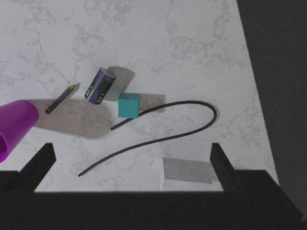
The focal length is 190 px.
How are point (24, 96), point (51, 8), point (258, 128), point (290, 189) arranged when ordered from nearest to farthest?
point (51, 8), point (24, 96), point (258, 128), point (290, 189)

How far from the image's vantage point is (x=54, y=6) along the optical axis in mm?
311

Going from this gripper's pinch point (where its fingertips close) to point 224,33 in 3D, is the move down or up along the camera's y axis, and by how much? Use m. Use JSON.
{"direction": "up", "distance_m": 0.163}

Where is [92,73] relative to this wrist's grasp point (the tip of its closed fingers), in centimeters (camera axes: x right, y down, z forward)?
(-10.2, -9.8, 24.4)

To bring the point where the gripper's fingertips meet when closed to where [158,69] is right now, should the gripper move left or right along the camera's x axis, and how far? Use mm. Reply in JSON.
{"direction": "right", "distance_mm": 22}

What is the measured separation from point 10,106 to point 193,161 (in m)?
0.381

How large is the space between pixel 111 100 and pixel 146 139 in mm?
115

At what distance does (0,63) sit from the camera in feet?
1.138

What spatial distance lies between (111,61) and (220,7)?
20.5 centimetres

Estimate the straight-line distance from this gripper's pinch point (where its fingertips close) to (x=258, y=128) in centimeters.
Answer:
38.4

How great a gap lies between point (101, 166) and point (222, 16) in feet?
1.299

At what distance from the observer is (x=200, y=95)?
38.0 cm

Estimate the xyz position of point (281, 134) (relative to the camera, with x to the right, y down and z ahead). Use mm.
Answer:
(886, 138, 1320)

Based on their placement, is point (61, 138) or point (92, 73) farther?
point (61, 138)

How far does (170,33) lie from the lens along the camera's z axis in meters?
0.331

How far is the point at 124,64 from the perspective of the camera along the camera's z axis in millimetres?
352

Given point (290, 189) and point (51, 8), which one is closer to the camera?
point (51, 8)

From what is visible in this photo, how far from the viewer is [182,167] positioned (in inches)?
16.49

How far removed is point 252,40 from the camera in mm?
1057

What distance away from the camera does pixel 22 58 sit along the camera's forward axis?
34.4 centimetres

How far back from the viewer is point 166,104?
0.382m

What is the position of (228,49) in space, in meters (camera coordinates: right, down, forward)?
(0.135, -0.118, 0.344)

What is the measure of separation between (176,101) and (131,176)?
8.64 inches

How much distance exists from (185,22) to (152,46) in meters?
0.068

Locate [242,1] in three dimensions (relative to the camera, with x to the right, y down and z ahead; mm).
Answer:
(452, -582, 977)

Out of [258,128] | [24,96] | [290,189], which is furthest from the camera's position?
[290,189]
